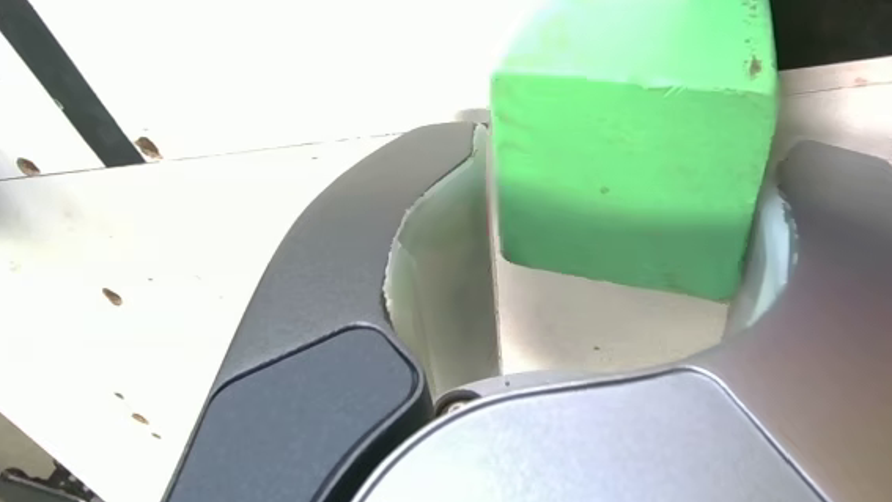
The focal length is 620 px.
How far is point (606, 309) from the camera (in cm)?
17.1
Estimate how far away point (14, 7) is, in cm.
17.0
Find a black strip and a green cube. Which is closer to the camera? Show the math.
Black strip: at (85, 106), depth ≈ 18.7 cm
Green cube: at (634, 92), depth ≈ 8.5 cm
Comparison: 8.5 < 18.7
Closer: green cube
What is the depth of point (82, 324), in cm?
28.5
